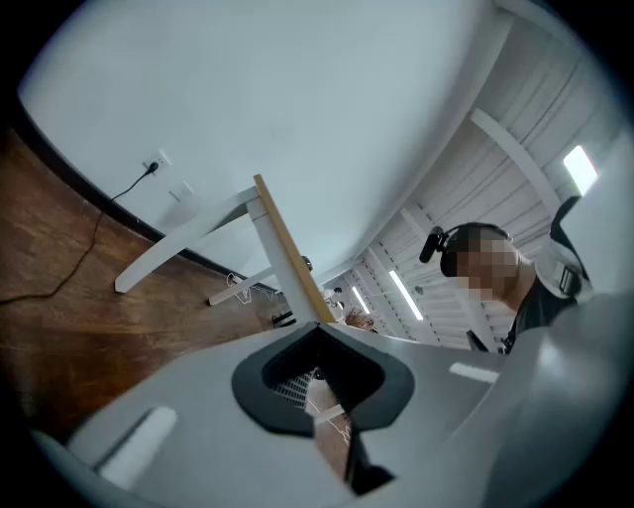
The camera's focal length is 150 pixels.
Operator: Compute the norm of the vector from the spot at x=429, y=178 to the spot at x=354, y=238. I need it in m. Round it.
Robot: 1.7 meters
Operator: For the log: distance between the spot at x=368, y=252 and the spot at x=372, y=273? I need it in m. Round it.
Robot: 0.8 meters
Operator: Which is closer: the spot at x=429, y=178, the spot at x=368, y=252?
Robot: the spot at x=429, y=178
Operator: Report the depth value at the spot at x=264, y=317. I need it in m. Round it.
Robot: 2.0 meters
